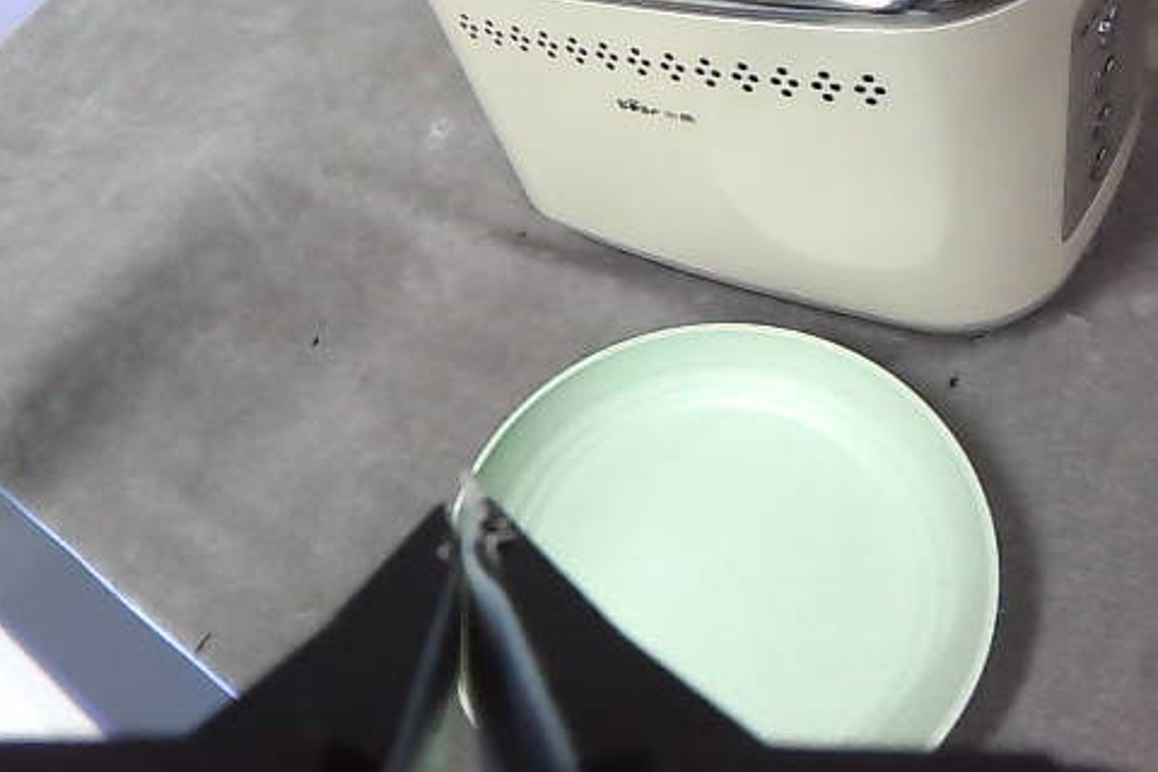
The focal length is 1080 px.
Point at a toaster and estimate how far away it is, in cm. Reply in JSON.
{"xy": [874, 117], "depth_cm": 34.0}
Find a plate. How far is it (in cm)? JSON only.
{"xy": [756, 503], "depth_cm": 42.0}
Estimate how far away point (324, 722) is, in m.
0.08
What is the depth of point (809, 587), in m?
0.40
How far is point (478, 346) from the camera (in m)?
0.52
